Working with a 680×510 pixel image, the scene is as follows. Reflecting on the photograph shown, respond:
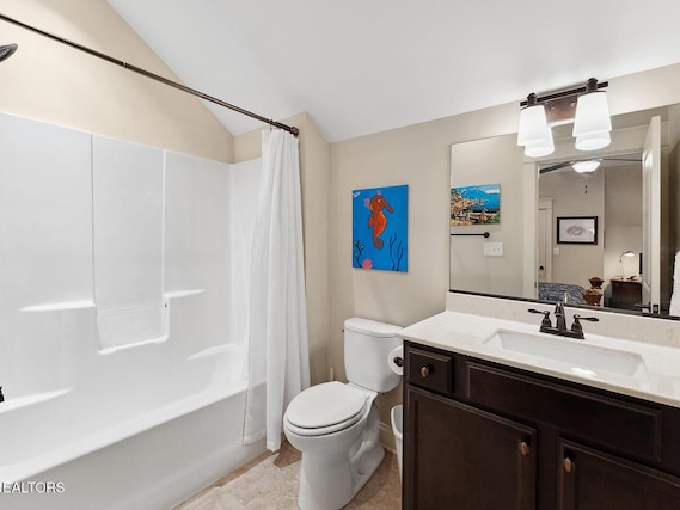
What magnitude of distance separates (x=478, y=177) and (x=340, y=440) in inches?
59.5

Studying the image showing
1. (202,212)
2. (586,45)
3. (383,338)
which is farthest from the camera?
(202,212)

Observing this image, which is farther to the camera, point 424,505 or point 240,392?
point 240,392

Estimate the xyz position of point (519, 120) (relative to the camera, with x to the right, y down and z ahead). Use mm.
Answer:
(884, -667, 1595)

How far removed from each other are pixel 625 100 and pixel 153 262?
8.96 ft

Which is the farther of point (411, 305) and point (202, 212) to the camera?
point (202, 212)

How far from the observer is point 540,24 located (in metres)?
1.31

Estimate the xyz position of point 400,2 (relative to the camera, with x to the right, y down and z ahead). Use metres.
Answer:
(0.26, -1.09, 1.40)

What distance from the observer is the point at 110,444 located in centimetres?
140

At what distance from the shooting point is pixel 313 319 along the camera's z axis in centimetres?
231

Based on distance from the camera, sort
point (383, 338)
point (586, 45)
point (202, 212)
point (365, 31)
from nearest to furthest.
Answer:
1. point (586, 45)
2. point (365, 31)
3. point (383, 338)
4. point (202, 212)

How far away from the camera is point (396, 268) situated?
6.72ft

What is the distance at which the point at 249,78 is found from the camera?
6.82 ft

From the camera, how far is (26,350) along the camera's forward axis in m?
1.72

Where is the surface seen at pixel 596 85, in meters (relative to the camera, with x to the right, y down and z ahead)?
(1.10, -0.73, 1.38)

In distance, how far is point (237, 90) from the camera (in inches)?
86.8

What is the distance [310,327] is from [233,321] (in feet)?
2.46

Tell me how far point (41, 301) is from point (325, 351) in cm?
172

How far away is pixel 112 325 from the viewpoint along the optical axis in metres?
2.04

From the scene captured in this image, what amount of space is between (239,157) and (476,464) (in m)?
2.55

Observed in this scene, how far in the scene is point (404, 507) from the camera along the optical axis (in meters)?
1.39

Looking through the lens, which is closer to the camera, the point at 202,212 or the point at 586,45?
the point at 586,45

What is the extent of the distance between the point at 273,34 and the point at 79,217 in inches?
60.5
